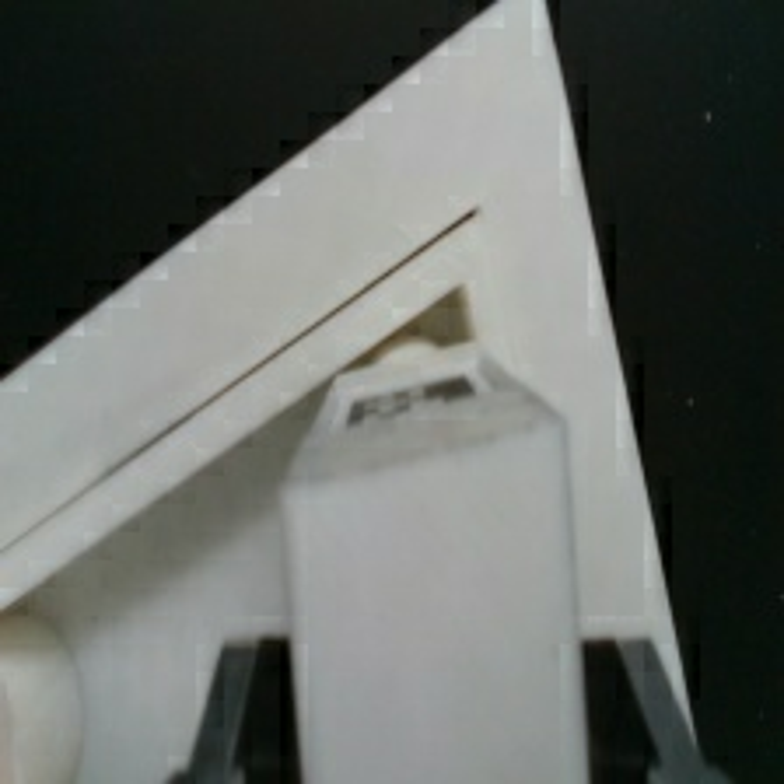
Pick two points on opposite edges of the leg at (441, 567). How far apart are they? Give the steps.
Physical size ≈ 3.0 cm
Edges: (292, 576), (568, 561)
Size in pixels = sqrt((568 - 292)^2 + (576 - 561)^2) = 276 px
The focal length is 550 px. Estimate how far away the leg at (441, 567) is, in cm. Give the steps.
Distance from the camera = focal length * physical size / size in pixels = 550 * 3.0 / 276 = 6.0 cm
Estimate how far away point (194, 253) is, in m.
0.121
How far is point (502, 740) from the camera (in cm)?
6.7
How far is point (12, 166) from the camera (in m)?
0.151
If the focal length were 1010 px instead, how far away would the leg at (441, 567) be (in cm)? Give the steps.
Distance from the camera = focal length * physical size / size in pixels = 1010 * 3.0 / 276 = 11.0 cm
